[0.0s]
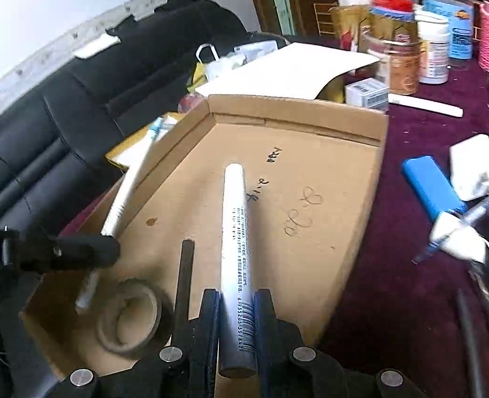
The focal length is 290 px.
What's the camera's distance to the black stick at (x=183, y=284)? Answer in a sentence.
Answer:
The black stick at (x=183, y=284) has a depth from the camera of 19.2 cm.
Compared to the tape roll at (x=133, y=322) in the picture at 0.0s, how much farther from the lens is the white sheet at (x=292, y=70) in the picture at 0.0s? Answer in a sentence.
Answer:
The depth offset of the white sheet at (x=292, y=70) in the picture at 0.0s relative to the tape roll at (x=133, y=322) in the picture at 0.0s is 15.0 cm.
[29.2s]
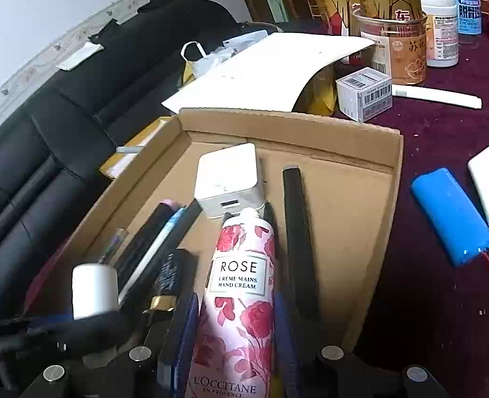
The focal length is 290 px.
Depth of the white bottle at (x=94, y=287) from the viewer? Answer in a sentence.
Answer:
From where the picture was taken, the white bottle at (x=94, y=287) is about 13.0 cm away.
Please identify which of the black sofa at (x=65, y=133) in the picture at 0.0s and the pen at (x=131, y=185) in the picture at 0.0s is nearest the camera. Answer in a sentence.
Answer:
Out of the black sofa at (x=65, y=133) in the picture at 0.0s and the pen at (x=131, y=185) in the picture at 0.0s, closest to the camera is the pen.
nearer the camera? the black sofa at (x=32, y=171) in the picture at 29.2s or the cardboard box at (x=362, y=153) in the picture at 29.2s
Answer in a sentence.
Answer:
Out of the black sofa at (x=32, y=171) in the picture at 29.2s and the cardboard box at (x=362, y=153) in the picture at 29.2s, closest to the camera is the cardboard box.
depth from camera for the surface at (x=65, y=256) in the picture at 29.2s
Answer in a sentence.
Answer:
The depth of the surface at (x=65, y=256) in the picture at 29.2s is 19.5 cm.
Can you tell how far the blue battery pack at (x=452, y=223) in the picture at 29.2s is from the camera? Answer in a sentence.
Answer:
Looking through the camera, the blue battery pack at (x=452, y=223) in the picture at 29.2s is about 14.3 cm away.
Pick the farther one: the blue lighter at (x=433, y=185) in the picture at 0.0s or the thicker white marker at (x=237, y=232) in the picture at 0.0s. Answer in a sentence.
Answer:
Of the blue lighter at (x=433, y=185) in the picture at 0.0s and the thicker white marker at (x=237, y=232) in the picture at 0.0s, the one farther from the camera is the blue lighter.
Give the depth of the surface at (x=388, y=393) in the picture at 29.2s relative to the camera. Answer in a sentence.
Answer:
The distance from the camera to the surface at (x=388, y=393) in the picture at 29.2s is 5.9 cm.
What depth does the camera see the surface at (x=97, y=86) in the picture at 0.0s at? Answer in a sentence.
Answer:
The surface at (x=97, y=86) in the picture at 0.0s lies at roughly 93.2 cm from the camera.
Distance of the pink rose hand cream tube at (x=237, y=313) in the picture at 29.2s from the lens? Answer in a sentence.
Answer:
The pink rose hand cream tube at (x=237, y=313) in the picture at 29.2s sits 10.6 cm from the camera.
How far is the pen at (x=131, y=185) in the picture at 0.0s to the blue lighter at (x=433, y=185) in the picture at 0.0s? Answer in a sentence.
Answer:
The straight-line distance between the pen at (x=131, y=185) in the picture at 0.0s and the blue lighter at (x=433, y=185) in the picture at 0.0s is 23.5 cm.
